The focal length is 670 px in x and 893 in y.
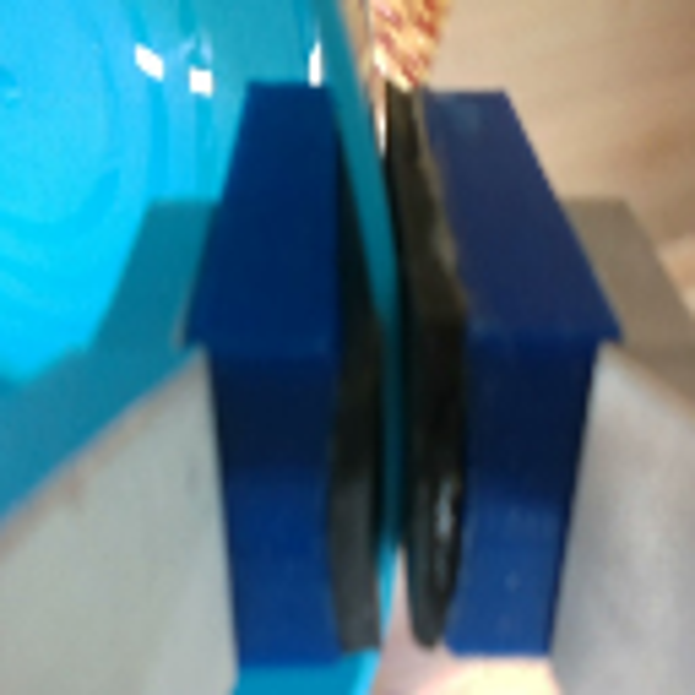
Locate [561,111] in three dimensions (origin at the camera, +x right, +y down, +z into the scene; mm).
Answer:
(140, -115, 443)

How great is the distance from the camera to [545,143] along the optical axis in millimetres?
449

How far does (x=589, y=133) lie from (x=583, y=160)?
0.047 feet

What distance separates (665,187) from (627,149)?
4.7 cm

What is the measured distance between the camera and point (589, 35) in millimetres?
426

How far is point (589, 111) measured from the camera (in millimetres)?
449

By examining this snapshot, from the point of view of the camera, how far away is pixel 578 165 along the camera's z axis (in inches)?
18.25

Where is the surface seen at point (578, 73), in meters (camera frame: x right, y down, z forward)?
(0.148, -0.131, 0.435)

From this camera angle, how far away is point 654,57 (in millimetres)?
446

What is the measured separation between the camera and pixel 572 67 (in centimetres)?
43.2

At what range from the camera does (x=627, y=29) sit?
43.2cm

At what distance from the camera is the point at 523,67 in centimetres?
42.1

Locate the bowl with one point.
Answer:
(111, 219)
